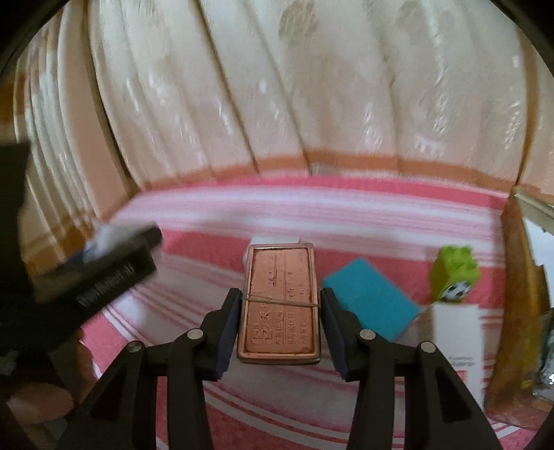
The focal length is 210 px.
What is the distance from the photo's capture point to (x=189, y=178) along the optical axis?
1.417 feet

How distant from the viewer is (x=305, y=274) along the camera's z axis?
0.391 feet

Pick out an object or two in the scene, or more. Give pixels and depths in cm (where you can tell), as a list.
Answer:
- green toy block [455,273]: 11.3 cm
- copper-coloured rectangular tin [279,305]: 10.8 cm
- teal block [371,301]: 12.3 cm
- white carton [457,343]
- white box [275,241]

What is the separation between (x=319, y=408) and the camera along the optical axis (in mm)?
101

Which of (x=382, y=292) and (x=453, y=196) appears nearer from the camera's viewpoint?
(x=382, y=292)

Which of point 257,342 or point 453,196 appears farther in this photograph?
point 453,196

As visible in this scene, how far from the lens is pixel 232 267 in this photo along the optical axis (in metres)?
0.217

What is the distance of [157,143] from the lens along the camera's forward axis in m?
0.376

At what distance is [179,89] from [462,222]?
49.1 cm

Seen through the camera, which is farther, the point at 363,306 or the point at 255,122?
the point at 255,122

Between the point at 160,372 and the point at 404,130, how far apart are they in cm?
37.1

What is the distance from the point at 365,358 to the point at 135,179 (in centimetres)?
64.0

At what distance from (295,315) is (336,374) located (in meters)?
0.062

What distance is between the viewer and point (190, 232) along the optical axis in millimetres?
285

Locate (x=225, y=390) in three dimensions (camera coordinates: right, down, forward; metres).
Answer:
(-0.039, 0.108, 0.120)

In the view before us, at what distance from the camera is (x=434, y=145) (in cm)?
24.1

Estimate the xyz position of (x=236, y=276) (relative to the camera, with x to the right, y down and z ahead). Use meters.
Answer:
(-0.043, 0.037, 0.206)

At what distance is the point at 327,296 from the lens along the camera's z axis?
0.104m
